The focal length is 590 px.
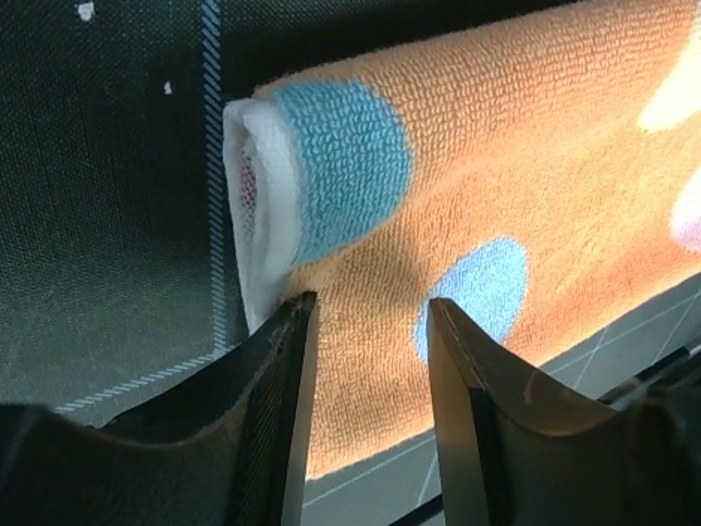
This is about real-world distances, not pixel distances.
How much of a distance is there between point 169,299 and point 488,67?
0.084 m

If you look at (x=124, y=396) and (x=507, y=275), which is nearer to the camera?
(x=124, y=396)

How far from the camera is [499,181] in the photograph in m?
0.143

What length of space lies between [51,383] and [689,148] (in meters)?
0.197

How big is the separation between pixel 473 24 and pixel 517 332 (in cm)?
10.3

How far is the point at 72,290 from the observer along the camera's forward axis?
119mm

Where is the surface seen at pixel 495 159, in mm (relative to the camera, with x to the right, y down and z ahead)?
(33, -23, 129)

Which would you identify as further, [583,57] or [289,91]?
[583,57]

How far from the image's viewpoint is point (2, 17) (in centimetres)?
8.4

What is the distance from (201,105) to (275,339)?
0.046m

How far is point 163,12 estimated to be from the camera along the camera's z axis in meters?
0.095

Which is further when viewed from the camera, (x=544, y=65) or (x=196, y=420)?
(x=544, y=65)

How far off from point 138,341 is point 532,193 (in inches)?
4.14

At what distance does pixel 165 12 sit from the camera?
0.095m

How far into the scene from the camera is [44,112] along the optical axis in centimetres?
9.5

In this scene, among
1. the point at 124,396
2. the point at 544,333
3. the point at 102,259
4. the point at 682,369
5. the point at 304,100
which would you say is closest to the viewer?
the point at 304,100

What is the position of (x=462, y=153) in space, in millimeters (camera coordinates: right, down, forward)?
(22, -22, 115)

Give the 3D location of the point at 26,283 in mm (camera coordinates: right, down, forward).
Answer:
(-61, 4, 113)

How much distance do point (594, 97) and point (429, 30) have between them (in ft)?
0.131

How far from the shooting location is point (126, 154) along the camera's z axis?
0.107 metres

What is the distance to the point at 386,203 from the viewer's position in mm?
113

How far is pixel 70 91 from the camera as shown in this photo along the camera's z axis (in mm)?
95

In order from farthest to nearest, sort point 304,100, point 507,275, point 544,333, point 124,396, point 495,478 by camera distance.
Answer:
1. point 544,333
2. point 507,275
3. point 124,396
4. point 304,100
5. point 495,478
